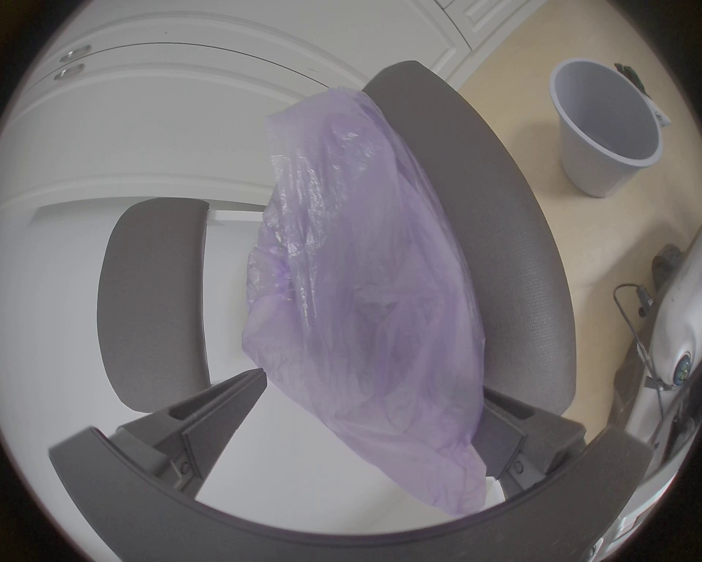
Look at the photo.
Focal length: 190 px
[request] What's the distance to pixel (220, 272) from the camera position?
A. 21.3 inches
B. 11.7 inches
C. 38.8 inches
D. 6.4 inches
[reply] A. 21.3 inches
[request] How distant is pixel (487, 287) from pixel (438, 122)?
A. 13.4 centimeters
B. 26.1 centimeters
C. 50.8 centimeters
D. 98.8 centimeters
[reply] A. 13.4 centimeters
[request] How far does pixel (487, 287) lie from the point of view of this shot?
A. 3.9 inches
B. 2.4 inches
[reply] A. 3.9 inches
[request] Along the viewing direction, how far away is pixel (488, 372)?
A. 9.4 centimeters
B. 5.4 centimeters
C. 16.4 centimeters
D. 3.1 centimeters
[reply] A. 9.4 centimeters
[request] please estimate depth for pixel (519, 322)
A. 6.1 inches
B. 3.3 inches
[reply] B. 3.3 inches
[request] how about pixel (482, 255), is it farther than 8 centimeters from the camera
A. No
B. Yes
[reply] B. Yes
